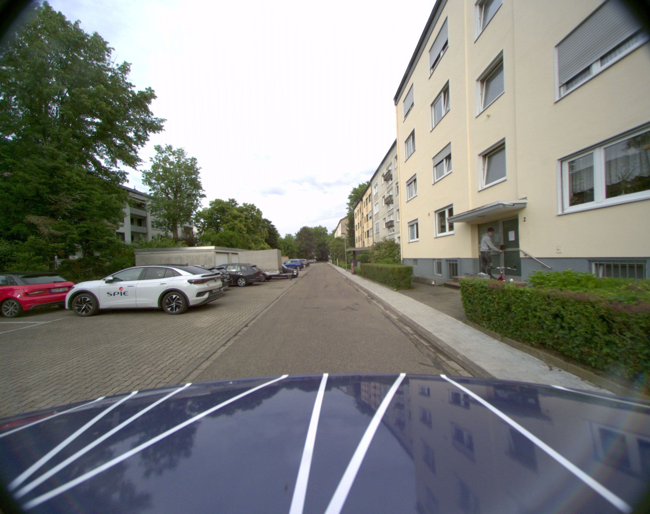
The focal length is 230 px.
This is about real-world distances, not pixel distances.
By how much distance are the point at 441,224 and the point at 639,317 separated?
10.3m

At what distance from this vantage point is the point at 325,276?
857 inches

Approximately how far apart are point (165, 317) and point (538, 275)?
1110 centimetres

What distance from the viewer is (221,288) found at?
27.7 ft

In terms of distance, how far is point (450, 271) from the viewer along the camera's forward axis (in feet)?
35.7

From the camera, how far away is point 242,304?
9.14 metres

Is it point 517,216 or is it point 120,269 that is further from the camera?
point 120,269

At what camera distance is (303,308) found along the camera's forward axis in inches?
312

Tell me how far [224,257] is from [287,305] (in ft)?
40.2

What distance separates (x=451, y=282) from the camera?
9.44 meters

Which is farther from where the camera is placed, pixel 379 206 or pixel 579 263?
pixel 379 206

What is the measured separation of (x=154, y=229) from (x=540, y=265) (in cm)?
4997

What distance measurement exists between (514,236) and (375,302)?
490 centimetres

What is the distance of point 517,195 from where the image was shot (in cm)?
680

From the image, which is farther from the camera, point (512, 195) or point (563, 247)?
point (512, 195)

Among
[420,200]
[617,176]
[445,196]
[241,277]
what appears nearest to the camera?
[617,176]

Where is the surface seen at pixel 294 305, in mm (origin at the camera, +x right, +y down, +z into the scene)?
(-1160, 1698, 8420)

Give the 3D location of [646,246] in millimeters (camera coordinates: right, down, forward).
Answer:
(5740, -228, 4097)

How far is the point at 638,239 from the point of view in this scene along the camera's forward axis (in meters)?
4.19

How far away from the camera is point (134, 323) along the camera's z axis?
6.83 meters

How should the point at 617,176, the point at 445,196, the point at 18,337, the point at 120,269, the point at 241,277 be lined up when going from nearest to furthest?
the point at 617,176
the point at 18,337
the point at 445,196
the point at 241,277
the point at 120,269

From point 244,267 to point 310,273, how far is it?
1228 centimetres

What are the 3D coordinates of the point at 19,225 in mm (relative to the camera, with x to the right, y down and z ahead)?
(-14862, -1629, 11065)
